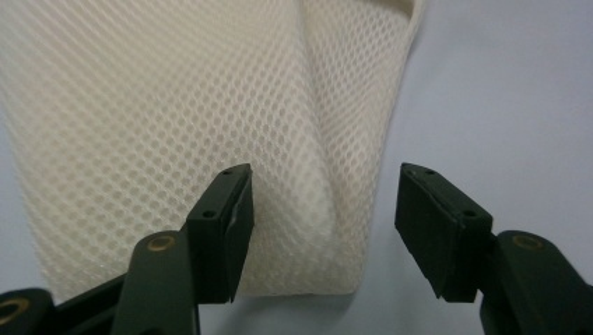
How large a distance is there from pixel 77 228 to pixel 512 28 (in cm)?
24.7

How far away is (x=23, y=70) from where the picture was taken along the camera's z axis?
14.1 cm

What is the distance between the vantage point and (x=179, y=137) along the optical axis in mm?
132

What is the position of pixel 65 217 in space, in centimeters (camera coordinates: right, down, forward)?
(-10.1, 2.1, 13.1)

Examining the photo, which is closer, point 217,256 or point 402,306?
point 217,256

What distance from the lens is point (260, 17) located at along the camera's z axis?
6.25 inches

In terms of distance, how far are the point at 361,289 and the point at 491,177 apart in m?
0.081

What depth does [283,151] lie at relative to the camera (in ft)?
0.398

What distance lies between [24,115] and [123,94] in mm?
43

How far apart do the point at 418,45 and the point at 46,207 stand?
0.661 feet

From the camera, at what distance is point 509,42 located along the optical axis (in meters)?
0.173

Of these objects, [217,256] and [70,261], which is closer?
[217,256]

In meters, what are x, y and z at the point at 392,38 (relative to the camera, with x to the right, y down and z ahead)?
(0.053, -0.072, 0.168)

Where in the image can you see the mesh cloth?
(210, 105)

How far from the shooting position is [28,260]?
131mm

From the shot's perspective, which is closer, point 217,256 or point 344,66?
point 217,256

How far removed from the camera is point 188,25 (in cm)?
16.0

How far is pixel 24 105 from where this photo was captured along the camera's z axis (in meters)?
0.138
